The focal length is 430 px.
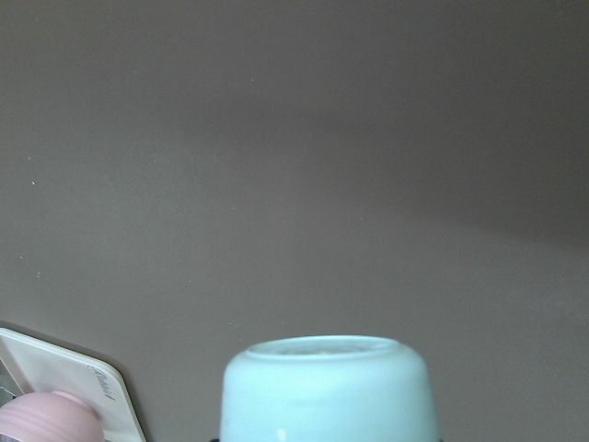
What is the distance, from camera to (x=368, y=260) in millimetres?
328

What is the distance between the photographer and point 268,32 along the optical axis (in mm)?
244

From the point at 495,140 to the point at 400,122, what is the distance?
0.054 m

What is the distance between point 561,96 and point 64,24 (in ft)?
0.987

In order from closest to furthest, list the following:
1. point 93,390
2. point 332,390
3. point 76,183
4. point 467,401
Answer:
point 332,390, point 76,183, point 467,401, point 93,390

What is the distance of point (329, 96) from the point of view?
25.7cm

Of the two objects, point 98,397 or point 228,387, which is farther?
point 98,397

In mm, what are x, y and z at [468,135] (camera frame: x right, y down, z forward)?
(100, -51, 247)

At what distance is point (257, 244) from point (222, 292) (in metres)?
0.082

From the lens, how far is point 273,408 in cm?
9.5

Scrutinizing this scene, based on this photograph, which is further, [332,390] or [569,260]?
[569,260]

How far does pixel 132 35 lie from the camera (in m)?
0.270

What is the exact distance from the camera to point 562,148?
0.236 m

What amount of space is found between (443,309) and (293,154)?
0.562ft

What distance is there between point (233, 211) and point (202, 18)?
0.462 ft

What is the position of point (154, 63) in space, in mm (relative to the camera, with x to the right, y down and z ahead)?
(-91, -104, 277)

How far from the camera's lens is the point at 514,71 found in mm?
220

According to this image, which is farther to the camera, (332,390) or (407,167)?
(407,167)

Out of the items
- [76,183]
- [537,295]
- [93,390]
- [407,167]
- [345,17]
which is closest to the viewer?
[345,17]

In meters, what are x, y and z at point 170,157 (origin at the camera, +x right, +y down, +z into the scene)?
(-0.093, -0.050, 0.322)

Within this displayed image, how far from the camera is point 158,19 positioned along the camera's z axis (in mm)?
258

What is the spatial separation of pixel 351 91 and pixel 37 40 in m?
0.219

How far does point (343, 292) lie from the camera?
358mm
